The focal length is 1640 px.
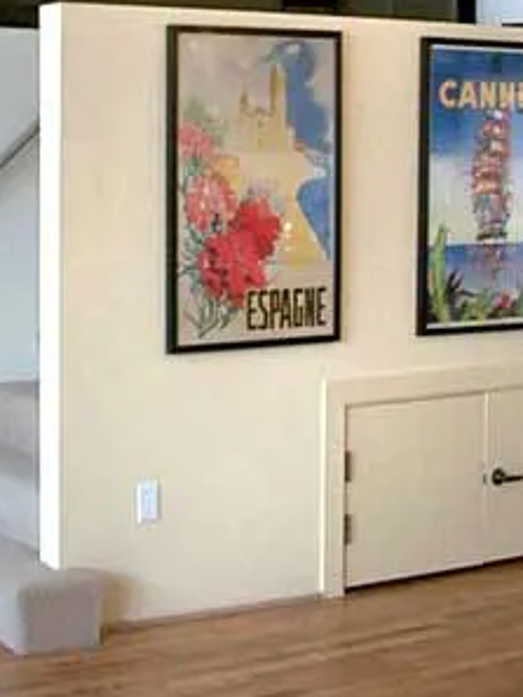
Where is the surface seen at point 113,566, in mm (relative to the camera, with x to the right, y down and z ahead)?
(-440, 646, 4935)

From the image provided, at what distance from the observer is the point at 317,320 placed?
526 cm

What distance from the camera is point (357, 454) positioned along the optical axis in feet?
17.8

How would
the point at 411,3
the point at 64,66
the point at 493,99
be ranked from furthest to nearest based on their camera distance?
the point at 411,3 > the point at 493,99 > the point at 64,66

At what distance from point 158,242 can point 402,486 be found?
1248 millimetres

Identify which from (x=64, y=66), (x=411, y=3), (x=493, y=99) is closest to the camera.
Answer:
(x=64, y=66)

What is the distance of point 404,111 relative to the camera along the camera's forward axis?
5417 millimetres

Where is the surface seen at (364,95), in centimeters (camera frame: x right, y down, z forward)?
(34, -82, 531)

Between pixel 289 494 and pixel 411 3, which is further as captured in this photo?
pixel 411 3

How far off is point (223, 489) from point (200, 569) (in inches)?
9.9

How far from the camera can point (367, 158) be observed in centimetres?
536

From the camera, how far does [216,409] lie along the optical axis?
5.09 meters

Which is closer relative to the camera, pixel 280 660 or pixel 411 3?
pixel 280 660

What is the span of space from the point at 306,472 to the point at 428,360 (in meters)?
0.62

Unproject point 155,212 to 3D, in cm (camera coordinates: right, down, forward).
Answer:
(-32, -41, 490)

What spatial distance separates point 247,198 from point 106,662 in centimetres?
145

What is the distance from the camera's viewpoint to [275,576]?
527cm

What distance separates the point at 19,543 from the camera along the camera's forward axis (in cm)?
516

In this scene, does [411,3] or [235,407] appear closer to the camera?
[235,407]

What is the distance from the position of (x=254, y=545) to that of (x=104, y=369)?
79 centimetres

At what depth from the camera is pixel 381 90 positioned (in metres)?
5.35

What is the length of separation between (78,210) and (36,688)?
134 centimetres

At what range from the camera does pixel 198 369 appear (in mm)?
5034
